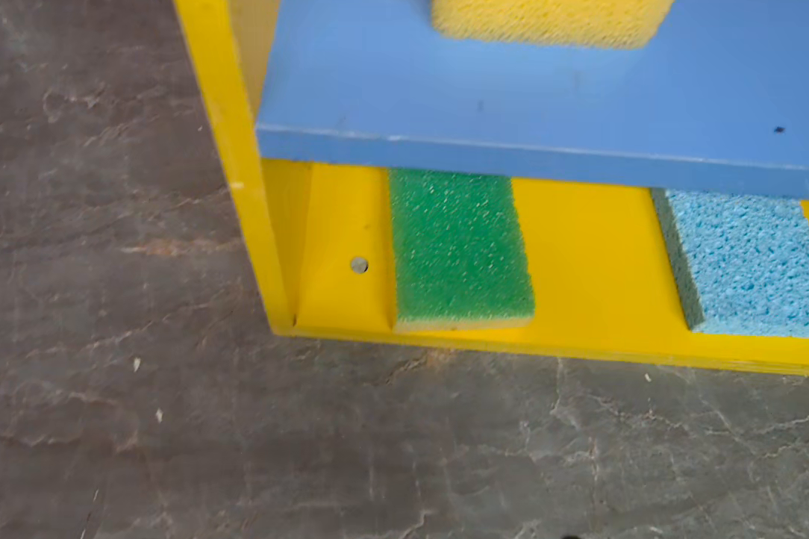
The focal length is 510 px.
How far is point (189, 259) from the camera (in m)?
0.285
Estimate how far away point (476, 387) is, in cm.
25.7
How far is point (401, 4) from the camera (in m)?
0.164
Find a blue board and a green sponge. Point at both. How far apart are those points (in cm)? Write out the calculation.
Blue board: at (797, 89), depth ≈ 15.2 cm
Green sponge: at (463, 278), depth ≈ 24.8 cm
Gap in the image plane ≈ 9.7 cm
Depth gap = 24.8 − 15.2 = 9.6 cm
Straight-line distance = √(gap in the image plane² + depth gap²) = √(9.7² + 9.6²) = 13.6 cm
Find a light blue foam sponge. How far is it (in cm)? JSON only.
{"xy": [757, 285], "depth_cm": 25.7}
